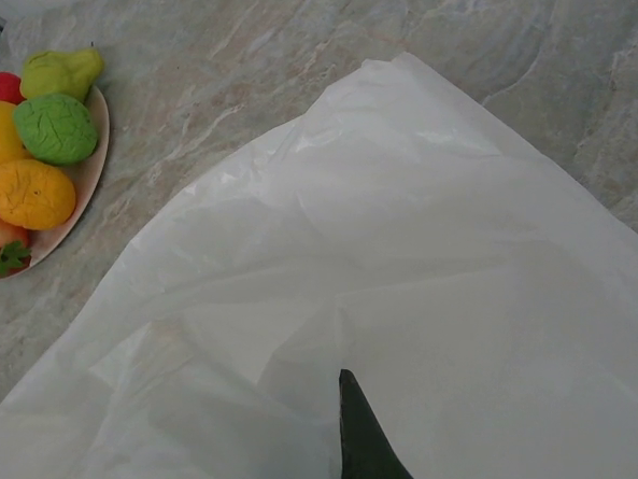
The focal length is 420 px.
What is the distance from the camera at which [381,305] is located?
0.864ft

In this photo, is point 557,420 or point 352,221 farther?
point 352,221

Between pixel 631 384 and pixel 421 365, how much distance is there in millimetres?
103

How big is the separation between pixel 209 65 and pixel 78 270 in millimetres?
241

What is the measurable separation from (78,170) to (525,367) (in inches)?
17.81

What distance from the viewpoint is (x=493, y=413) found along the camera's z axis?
8.70 inches

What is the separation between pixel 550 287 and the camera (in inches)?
9.11

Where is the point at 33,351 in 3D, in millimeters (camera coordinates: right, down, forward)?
(-272, 107, 400)

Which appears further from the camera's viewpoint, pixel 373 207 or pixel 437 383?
pixel 373 207

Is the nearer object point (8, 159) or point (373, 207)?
point (373, 207)

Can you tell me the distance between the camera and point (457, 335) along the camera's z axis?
241mm

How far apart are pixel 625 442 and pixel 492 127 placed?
6.98 inches

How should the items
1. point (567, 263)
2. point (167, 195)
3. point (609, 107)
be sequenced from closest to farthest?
point (567, 263), point (609, 107), point (167, 195)

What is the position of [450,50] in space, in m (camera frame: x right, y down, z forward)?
(0.099, -0.143, 0.315)

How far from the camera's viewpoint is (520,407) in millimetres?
217

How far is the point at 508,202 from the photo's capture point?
0.24 m

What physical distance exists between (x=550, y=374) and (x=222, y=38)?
0.41 metres

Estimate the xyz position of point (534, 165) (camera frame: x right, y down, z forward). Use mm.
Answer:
(125, -43, 242)

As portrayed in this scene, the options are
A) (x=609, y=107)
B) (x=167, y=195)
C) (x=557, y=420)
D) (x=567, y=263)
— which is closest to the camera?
(x=557, y=420)

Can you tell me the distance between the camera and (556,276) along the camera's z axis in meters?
0.23

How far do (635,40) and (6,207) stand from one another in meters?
0.51

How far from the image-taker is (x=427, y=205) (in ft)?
0.86

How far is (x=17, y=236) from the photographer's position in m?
0.42
